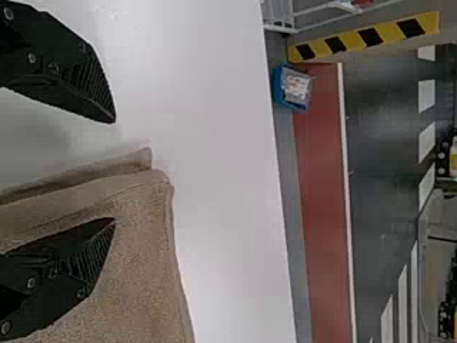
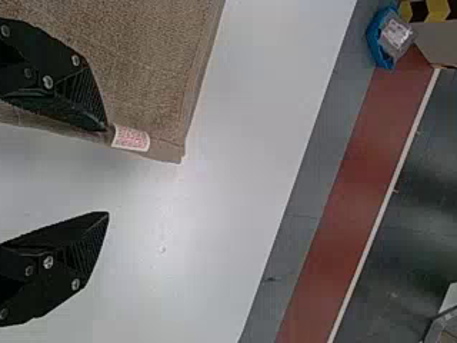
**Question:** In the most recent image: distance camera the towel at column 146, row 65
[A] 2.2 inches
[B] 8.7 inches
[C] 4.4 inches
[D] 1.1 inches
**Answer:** B

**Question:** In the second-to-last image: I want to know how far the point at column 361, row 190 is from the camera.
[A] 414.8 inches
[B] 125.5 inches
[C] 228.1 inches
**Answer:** B

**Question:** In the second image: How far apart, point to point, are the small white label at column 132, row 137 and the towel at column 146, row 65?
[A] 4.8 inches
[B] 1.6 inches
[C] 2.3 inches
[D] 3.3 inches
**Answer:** C

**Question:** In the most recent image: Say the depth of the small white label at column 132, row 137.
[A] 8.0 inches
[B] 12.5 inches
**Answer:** A

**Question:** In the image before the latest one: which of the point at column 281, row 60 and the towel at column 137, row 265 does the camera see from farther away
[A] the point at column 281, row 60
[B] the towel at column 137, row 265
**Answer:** A

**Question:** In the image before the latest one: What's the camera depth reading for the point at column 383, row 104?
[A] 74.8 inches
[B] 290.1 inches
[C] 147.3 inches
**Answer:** C

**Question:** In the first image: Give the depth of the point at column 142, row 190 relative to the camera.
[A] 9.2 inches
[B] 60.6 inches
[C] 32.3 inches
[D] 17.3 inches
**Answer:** A

